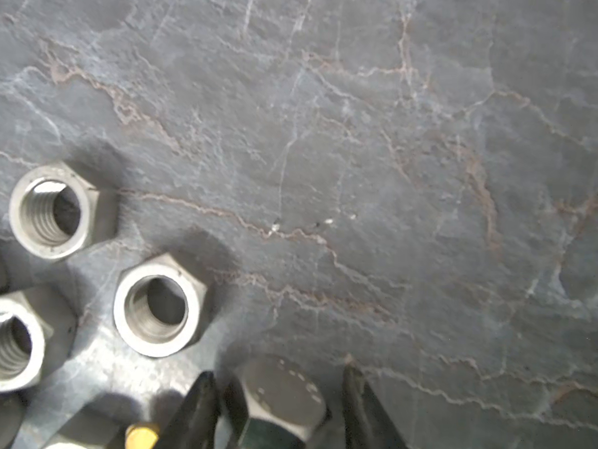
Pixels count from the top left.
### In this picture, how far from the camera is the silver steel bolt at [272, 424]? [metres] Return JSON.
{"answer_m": 0.083}

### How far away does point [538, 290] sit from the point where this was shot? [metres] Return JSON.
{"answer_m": 0.100}

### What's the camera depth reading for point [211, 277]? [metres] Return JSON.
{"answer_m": 0.095}

